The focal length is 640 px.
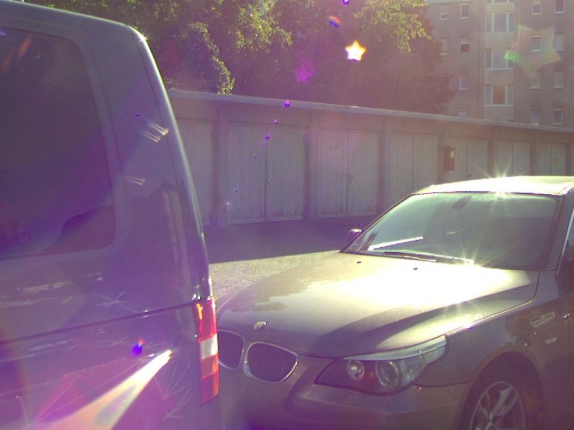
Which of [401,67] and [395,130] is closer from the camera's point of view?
[395,130]

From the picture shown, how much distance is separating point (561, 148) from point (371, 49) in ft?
30.6

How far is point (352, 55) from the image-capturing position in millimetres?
28688

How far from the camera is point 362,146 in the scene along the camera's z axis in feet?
56.5

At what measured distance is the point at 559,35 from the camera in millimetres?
47866

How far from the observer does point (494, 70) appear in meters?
49.1

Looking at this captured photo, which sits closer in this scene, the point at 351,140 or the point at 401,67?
the point at 351,140

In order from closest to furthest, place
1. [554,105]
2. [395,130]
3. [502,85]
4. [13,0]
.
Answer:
[13,0] < [395,130] < [554,105] < [502,85]

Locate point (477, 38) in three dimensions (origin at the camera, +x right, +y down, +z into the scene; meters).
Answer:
(14.53, -13.00, 49.21)

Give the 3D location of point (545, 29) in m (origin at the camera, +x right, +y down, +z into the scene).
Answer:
(19.10, -13.29, 48.04)

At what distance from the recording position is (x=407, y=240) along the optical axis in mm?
5001

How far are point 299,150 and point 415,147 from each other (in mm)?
4655

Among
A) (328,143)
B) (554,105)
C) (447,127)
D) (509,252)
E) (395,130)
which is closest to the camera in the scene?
(509,252)

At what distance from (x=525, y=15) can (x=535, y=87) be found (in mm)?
5232

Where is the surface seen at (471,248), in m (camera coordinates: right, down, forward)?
(1.46, 0.25, 5.24)

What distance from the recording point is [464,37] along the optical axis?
163 ft

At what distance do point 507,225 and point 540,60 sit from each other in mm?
47584

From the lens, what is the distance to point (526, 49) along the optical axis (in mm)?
48355

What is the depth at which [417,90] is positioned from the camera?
3522cm

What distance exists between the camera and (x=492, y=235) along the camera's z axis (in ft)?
16.8

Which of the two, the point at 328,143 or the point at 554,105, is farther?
the point at 554,105

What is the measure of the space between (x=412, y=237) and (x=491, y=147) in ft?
57.2

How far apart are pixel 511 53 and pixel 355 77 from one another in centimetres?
2507
